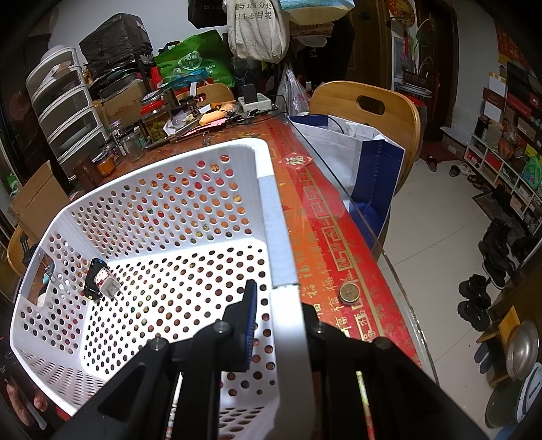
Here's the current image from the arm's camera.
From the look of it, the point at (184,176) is 18.9 centimeters from the camera.
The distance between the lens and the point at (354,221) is 25.7 centimeters.
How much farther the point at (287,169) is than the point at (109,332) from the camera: 17.5 centimeters.
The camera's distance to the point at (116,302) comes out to 21.3 centimeters.
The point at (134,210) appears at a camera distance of 20.8 centimeters.
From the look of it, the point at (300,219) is 27.2 centimeters from the camera.
